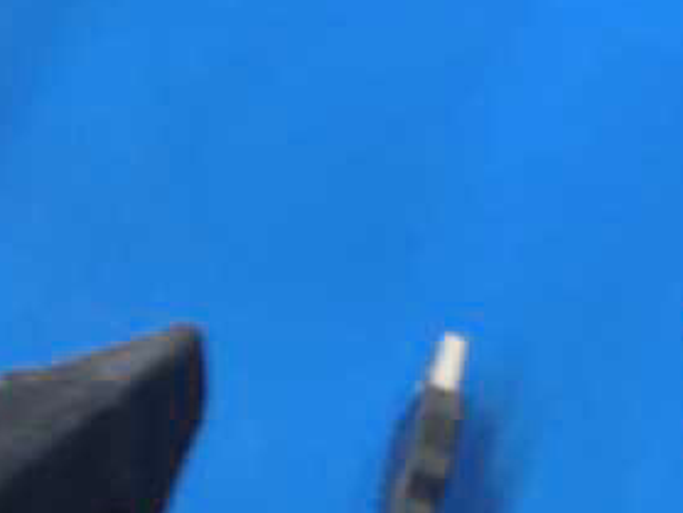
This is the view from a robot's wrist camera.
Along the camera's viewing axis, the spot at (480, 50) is 33.6 cm out.
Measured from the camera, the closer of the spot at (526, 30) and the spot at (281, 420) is the spot at (281, 420).
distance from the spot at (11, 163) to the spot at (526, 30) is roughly 11.1 cm
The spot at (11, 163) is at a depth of 31.2 cm.
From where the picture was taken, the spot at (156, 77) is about 32.8 cm away.
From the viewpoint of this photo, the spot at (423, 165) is 31.6 cm away.
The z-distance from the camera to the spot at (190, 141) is 31.8 cm.
